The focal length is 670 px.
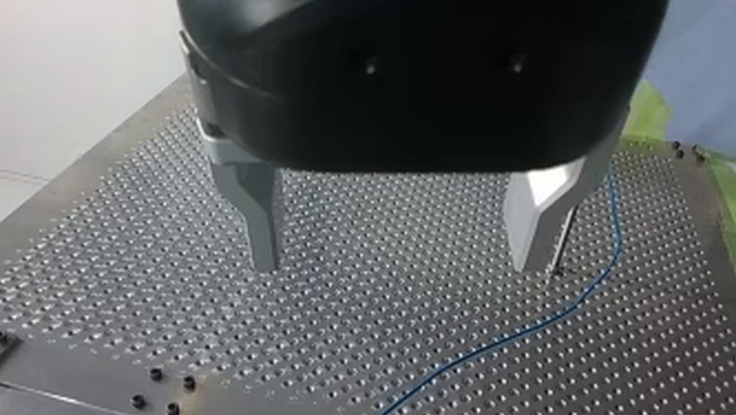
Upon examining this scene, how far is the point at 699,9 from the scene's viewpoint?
4.542 feet

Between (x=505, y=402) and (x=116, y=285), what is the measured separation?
385mm

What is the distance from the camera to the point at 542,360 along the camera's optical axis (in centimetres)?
62.8

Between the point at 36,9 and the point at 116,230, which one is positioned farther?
the point at 36,9

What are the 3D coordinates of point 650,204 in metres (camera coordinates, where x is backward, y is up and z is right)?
(-0.902, 0.004, 0.372)

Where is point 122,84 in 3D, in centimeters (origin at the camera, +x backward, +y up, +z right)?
(-177.6, 32.5, -65.0)

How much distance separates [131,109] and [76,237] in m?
1.181

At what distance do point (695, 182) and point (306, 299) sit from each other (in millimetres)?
617

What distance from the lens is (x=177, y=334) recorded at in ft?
1.987

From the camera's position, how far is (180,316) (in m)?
0.627

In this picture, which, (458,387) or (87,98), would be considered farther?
(87,98)

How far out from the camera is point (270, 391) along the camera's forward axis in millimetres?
561

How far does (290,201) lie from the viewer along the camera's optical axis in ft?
2.683

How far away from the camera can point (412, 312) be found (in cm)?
66.6

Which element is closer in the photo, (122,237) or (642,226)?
(122,237)

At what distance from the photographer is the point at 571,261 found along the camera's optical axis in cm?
77.2

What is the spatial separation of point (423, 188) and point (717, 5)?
883mm

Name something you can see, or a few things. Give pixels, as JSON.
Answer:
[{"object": "cable", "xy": [487, 347]}, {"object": "post", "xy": [560, 246]}]
